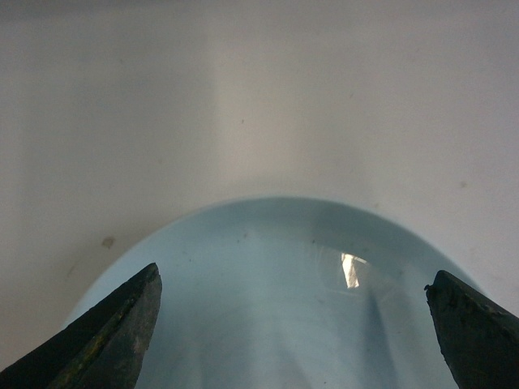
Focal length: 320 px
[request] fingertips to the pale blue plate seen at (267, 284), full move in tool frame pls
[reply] Left: 0.3 inches, down: 1.1 inches, forward: 1.0 inches
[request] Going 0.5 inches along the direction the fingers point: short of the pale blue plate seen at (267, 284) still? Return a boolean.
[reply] True
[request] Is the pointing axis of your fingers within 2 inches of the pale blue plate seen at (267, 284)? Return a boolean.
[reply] True
